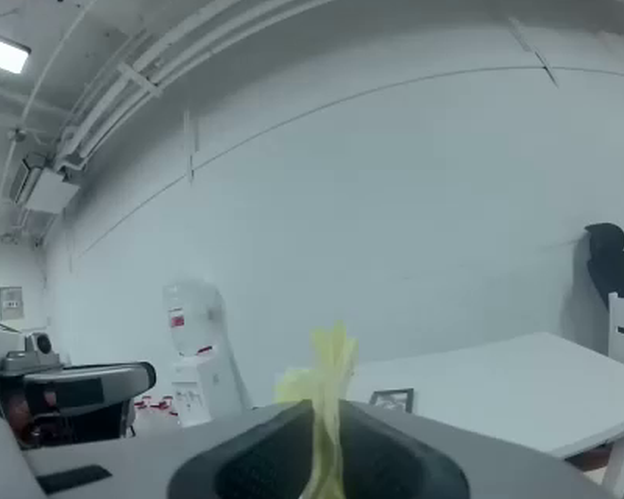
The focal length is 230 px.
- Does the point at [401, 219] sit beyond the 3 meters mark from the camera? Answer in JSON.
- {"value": false}
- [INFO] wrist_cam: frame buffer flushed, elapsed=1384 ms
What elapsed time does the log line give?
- The log line gives an elapsed time of 1384 ms.
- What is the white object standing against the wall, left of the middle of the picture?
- It is a water dispenser with a large bottle on top.
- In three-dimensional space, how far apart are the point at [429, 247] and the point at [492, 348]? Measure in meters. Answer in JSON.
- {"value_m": 0.542}
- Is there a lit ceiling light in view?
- Yes, there is.
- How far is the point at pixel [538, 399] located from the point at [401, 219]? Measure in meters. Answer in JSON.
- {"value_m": 0.931}
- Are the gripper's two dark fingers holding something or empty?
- Holding something yellowish.
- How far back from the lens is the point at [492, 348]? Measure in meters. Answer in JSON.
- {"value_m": 0.630}
